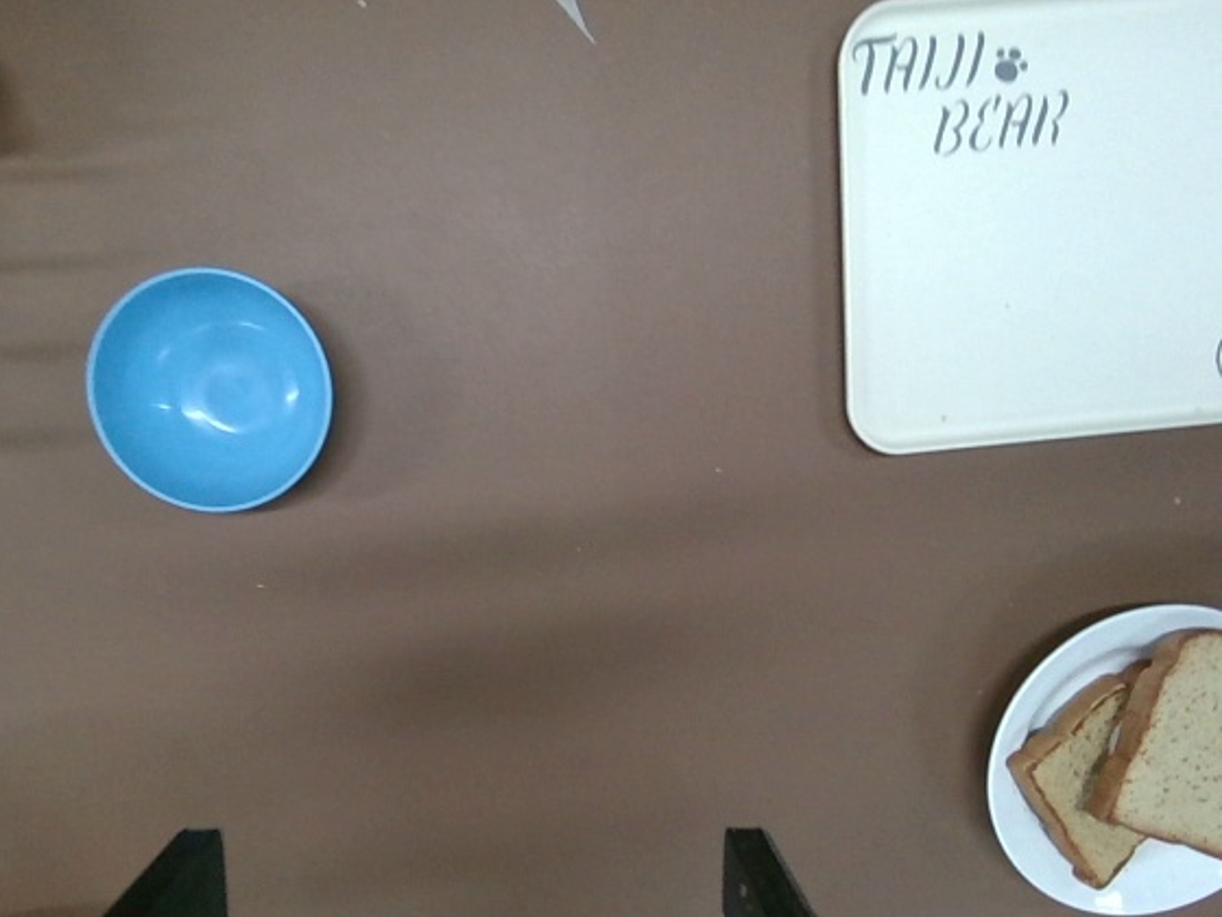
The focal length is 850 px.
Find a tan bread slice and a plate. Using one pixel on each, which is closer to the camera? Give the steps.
Tan bread slice: at (1161, 773), depth ≈ 53.1 cm
Plate: at (1166, 876), depth ≈ 58.5 cm
Comparison: 53.1 < 58.5
Closer to the camera: tan bread slice
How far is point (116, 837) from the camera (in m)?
0.573
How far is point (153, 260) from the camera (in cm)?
50.8
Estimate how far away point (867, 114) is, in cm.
50.7
